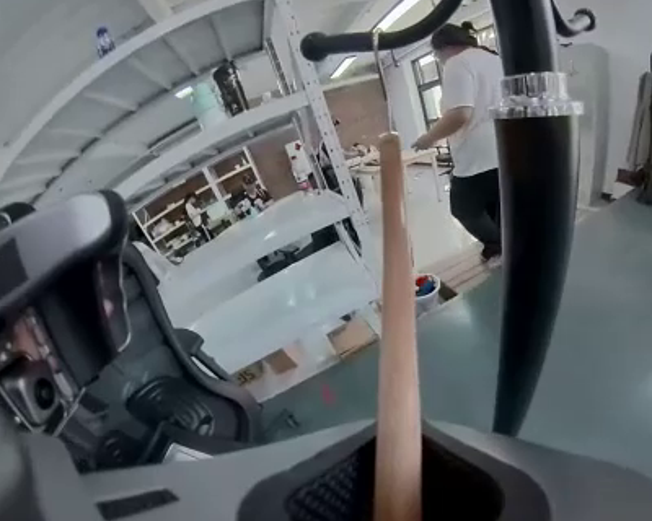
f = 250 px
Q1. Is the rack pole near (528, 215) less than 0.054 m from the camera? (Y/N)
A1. N

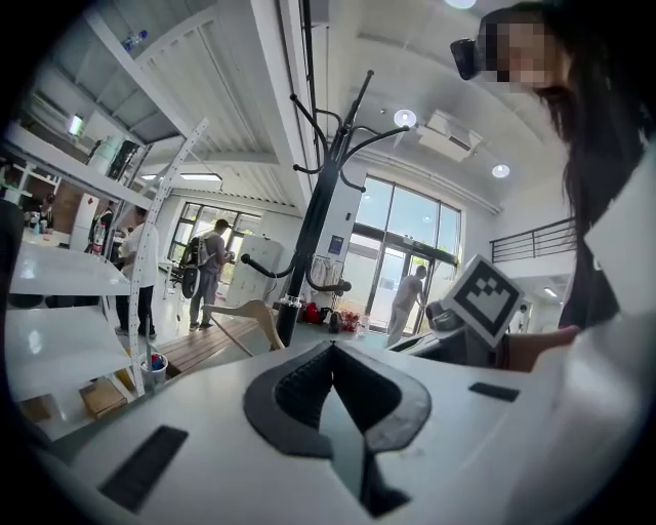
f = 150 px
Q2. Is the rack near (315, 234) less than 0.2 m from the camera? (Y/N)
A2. N

